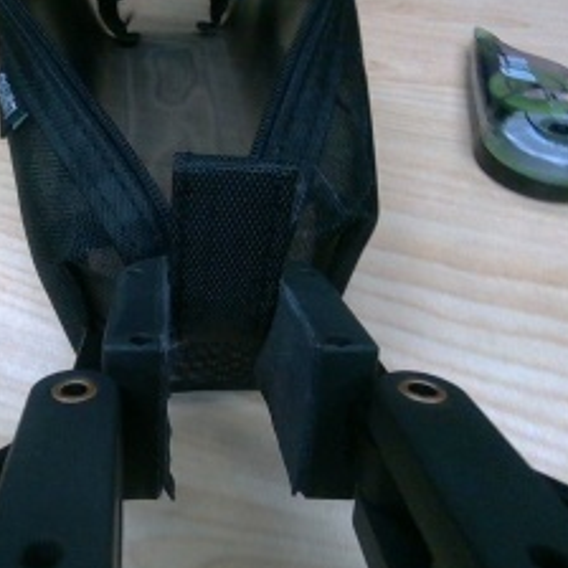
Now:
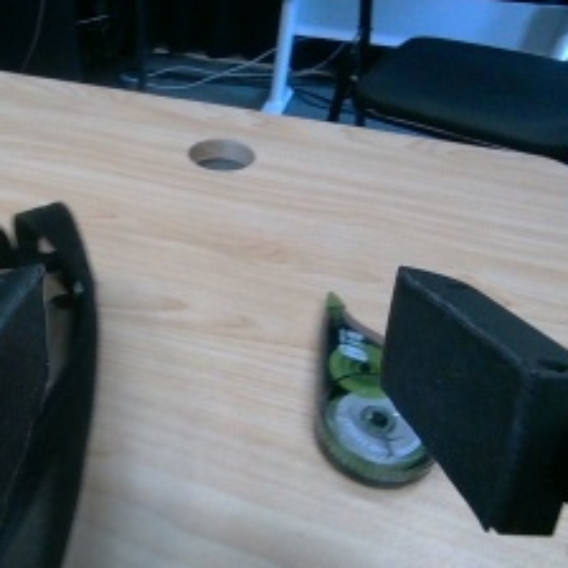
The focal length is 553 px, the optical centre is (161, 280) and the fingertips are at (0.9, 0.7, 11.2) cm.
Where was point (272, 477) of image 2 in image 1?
[433, 195]
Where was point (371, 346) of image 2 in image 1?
[538, 69]
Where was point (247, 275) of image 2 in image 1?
[370, 25]
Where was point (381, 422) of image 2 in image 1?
[564, 130]
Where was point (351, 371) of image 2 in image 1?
[519, 89]
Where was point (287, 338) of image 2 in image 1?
[427, 78]
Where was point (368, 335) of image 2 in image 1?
[534, 60]
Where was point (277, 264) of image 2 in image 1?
[404, 16]
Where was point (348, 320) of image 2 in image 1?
[506, 49]
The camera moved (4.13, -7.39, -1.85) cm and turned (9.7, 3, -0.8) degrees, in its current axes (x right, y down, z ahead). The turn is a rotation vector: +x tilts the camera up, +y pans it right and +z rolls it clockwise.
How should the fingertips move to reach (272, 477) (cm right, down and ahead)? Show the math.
Same point in image 1: (433, 195)
Lens distortion: small
Without the rotation = (433, 195) rotated by (-9.7, -3, 0.8) degrees = (396, 294)
Disparity in y = 294 − 477 = -183 px
Pixels from centre = 294 − 280 = 14 px
Depth = (focal length × move down − pixels from centre × move ahead) / disparity = (553 × (-7.39) − 14 × (-1.85)) / (-183) = (-4086.67 − (-25.9)) / (-183) = -4060.77 / (-183) = 22.2 cm
Right of the camera = (x − centre x) × depth / focal length = (272 − 161) × 22.2 / 553 = 4.5 cm
Down from the camera = (y − centre y) × depth / focal length = (477 − 280) × 22.2 / 553 = 7.9 cm
Offset = (right, down, depth) − fingertips = (4.5, 7.9, 22.2) − (0.9, 0.7, 11.2) = (3.6, 7.2, 11.0) cm
Would the fingertips close on that exact spot? no
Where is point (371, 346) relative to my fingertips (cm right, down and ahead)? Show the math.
Same point in image 1: (538, 69)
Lens distortion: small
Without the rotation = (538, 69) rotated by (-9.7, -3, 0.8) degrees = (483, 180)
Disparity in y = 180 − 346 = -166 px
Pixels from centre = 180 − 280 = -100 px
Depth = (focal length × move down − pixels from centre × move ahead) / disparity = (553 × (-7.39) − (-100) × (-1.85)) / (-166) = (-4086.67 − 185) / (-166) = -4271.67 / (-166) = 25.7 cm
Right of the camera = (x − centre x) × depth / focal length = (371 − 161) × 25.7 / 553 = 9.8 cm
Down from the camera = (y − centre y) × depth / focal length = (346 − 280) × 25.7 / 553 = 3.1 cm
Offset = (right, down, depth) − fingertips = (9.8, 3.1, 25.7) − (0.9, 0.7, 11.2) = (8.9, 2.4, 14.5) cm
Would the fingertips close on that exact spot? no
